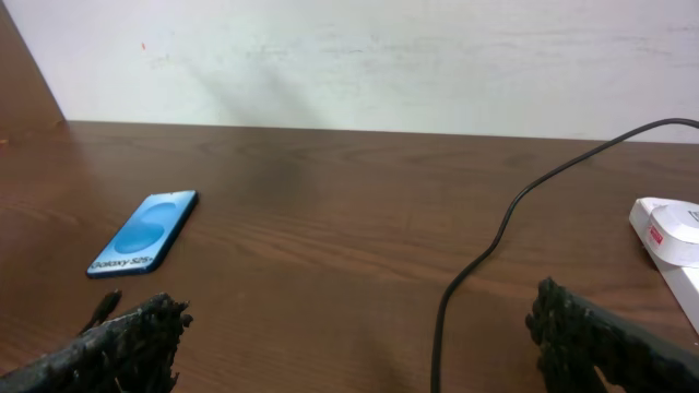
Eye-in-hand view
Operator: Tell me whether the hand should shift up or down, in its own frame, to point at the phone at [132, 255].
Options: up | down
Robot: down
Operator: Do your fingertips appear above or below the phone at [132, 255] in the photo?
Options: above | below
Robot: below
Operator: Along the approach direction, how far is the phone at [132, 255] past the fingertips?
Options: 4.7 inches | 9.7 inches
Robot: 9.7 inches
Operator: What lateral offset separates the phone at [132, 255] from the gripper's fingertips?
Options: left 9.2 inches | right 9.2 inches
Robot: left 9.2 inches
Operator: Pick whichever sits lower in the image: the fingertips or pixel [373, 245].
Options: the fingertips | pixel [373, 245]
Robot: the fingertips
